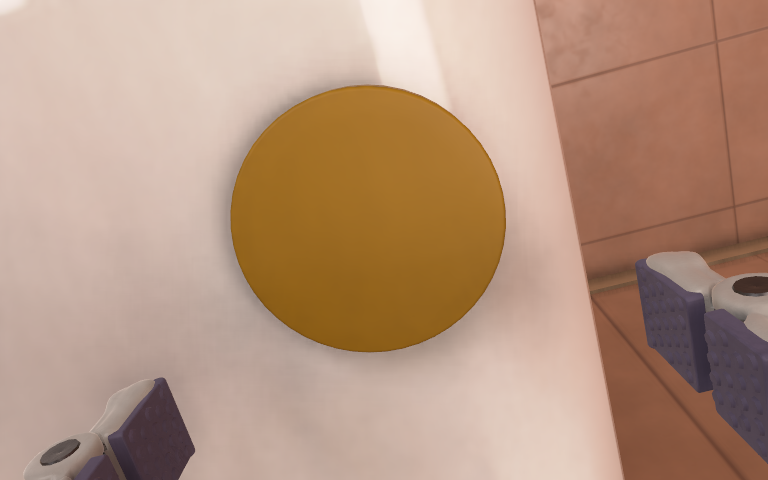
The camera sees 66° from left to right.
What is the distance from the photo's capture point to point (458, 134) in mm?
148

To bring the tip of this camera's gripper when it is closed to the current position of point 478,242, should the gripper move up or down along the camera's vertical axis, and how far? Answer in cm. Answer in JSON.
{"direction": "up", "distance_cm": 2.9}

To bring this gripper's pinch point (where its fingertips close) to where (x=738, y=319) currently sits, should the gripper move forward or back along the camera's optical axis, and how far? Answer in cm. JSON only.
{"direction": "back", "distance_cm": 4.2}

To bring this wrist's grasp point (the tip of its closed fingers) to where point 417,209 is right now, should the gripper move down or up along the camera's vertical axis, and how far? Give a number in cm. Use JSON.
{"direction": "up", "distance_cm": 3.7}

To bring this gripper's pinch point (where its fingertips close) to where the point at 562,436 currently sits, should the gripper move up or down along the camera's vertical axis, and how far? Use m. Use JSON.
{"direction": "down", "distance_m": 0.035}

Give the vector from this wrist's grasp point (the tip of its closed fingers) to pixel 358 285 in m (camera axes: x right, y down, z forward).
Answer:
(-0.012, -0.017, 0.013)

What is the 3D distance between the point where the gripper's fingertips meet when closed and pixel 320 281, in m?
0.031

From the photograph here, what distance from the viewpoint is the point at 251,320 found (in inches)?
6.85

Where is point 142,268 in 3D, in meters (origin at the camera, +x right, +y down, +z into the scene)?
(-0.069, 0.008, 0.170)

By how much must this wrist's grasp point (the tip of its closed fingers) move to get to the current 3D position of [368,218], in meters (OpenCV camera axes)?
(-0.009, -0.035, 0.007)

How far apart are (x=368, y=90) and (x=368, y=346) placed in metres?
0.069

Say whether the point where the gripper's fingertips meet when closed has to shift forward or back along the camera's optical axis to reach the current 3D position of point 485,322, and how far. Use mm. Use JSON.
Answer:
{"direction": "forward", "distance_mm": 31}

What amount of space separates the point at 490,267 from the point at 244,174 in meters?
0.068

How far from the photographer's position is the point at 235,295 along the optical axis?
17.2 cm

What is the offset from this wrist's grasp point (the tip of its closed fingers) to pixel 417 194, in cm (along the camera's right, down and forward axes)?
(0.4, -4.1, 0.5)

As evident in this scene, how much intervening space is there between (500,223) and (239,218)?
0.068m

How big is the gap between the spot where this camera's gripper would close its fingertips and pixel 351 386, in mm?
39

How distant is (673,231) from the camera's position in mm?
1115

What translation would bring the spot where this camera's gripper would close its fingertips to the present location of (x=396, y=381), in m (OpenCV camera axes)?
(-0.001, 0.013, 0.032)

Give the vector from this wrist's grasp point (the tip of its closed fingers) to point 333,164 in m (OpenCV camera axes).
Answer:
(-0.017, -0.048, 0.004)
